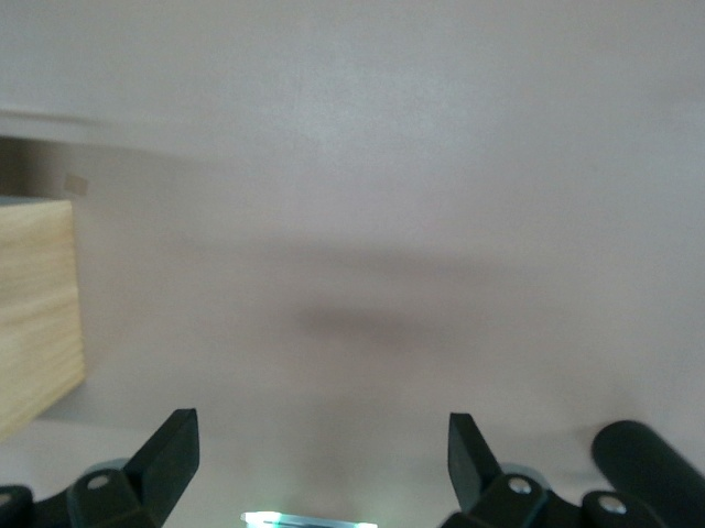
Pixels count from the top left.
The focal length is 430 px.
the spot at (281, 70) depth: 50cm
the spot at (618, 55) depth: 48cm
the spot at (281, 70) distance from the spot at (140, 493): 48cm
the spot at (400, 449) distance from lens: 61cm
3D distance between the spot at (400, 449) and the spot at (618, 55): 57cm
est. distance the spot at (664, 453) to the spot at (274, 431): 50cm
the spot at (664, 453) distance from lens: 51cm
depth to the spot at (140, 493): 11cm
